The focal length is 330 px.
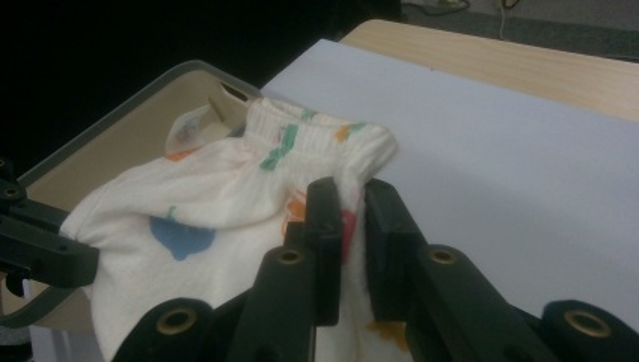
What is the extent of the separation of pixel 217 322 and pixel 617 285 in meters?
0.250

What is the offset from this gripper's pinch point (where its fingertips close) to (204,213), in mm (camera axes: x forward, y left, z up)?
(18, 54, -6)

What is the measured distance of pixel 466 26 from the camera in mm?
1517

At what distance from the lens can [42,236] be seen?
13.6cm

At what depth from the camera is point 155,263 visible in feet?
0.425

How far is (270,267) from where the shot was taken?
0.068 meters

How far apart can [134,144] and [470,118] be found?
38.5 cm

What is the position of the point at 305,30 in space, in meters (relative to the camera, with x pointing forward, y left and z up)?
(1.406, 0.059, 0.645)

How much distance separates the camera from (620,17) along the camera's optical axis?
4.116 ft

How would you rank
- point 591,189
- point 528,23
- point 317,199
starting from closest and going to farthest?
1. point 317,199
2. point 591,189
3. point 528,23

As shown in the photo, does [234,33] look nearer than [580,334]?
No

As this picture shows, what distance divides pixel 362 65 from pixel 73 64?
864 millimetres

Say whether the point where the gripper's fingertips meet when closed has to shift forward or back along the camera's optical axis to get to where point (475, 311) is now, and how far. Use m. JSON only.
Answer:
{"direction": "back", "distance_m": 0.059}

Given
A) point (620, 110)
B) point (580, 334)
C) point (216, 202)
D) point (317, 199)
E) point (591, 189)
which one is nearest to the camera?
point (580, 334)

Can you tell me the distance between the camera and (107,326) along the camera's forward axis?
0.390 feet

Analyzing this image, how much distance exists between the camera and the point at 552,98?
0.327 meters

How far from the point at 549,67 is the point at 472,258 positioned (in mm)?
257

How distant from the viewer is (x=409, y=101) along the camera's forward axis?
1.178ft

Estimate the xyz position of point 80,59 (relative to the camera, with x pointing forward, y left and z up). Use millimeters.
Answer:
(883, 647, 329)

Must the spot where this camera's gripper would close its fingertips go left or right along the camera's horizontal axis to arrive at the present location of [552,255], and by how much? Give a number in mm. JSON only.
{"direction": "right", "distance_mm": 151}

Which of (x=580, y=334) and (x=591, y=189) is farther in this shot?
(x=591, y=189)

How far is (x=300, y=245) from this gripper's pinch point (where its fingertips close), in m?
0.036

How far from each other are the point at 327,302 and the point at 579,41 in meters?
1.639

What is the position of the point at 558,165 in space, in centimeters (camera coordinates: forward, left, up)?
(26.0, -19.1, 1.3)

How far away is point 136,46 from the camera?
95.6cm

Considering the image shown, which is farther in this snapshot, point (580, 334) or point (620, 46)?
point (620, 46)
